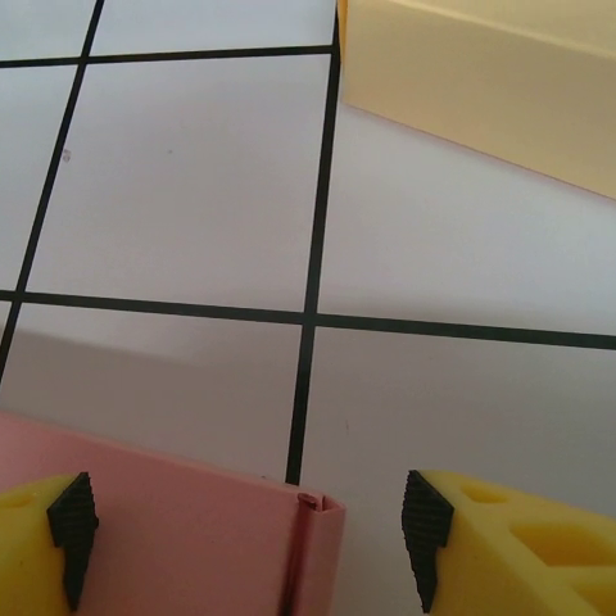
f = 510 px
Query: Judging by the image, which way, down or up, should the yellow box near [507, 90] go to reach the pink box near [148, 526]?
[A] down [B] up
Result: A
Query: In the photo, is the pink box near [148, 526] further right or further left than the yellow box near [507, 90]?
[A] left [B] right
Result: A
